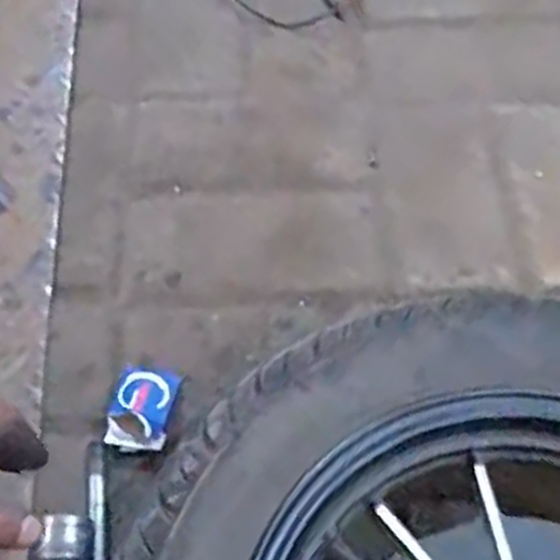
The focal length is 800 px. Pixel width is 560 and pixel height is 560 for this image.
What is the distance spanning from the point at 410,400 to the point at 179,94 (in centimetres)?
40.6

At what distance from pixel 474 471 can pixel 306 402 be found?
0.114 meters

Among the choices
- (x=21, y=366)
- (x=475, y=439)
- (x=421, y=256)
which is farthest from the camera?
(x=421, y=256)

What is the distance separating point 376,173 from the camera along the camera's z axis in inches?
27.19

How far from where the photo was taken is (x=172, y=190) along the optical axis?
0.672m

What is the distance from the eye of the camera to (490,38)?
78.2 cm

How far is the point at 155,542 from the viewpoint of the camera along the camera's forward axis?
41.3cm

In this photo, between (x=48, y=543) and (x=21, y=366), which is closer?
(x=48, y=543)

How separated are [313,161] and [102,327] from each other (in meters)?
0.236

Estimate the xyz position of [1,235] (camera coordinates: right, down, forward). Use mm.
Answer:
(-219, -35, 625)

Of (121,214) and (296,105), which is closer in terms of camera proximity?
(121,214)

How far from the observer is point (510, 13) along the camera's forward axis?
31.24 inches

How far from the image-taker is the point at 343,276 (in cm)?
62.4

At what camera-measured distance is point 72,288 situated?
61.0cm

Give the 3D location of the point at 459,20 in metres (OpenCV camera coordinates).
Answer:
(0.175, -0.252, 0.792)

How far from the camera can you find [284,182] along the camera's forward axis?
2.241 feet

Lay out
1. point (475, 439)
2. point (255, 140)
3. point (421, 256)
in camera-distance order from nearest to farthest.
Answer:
1. point (475, 439)
2. point (421, 256)
3. point (255, 140)

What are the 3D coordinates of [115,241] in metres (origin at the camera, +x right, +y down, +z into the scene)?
(-0.131, -0.030, 0.637)

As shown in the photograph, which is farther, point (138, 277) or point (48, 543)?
point (138, 277)

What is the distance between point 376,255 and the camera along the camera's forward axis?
2.085ft

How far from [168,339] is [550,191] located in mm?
341

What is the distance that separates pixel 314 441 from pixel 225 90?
1.343 feet

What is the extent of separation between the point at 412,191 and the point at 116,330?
0.271m
